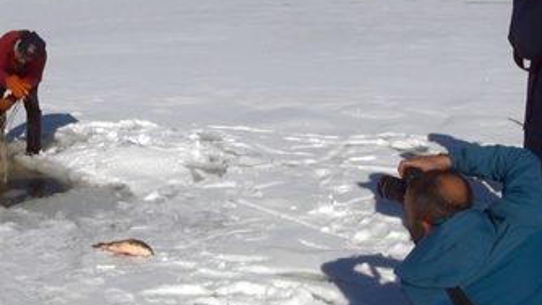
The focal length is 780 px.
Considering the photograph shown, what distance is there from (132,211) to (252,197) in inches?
31.4

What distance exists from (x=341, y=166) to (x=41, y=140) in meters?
2.46

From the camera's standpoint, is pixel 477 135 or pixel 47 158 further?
pixel 477 135

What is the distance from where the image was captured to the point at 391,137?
655cm

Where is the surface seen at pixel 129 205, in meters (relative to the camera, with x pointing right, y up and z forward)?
(-0.87, -0.32, 4.73)

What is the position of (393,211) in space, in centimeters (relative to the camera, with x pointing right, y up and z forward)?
(72, -35, 469)

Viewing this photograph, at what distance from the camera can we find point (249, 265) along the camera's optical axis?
3893 mm

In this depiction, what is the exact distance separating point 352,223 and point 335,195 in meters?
0.49

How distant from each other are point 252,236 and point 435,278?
2.29 m

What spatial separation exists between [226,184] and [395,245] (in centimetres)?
140

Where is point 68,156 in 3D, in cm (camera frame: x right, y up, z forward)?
(-146, -3, 556)

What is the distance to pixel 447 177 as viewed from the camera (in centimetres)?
216

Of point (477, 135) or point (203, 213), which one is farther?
point (477, 135)

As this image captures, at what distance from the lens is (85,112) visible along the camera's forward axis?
7651mm

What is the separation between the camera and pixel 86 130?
657cm

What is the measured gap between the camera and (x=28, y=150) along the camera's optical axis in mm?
5771

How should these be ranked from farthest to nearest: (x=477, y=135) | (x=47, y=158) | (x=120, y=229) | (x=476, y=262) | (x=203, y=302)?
1. (x=477, y=135)
2. (x=47, y=158)
3. (x=120, y=229)
4. (x=203, y=302)
5. (x=476, y=262)

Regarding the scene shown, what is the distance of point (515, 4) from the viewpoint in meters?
2.86

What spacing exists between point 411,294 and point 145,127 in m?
4.82

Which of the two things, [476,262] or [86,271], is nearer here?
[476,262]

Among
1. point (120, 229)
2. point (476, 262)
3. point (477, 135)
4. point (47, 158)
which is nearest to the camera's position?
point (476, 262)

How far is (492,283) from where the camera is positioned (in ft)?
6.77

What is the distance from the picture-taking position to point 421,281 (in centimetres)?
212
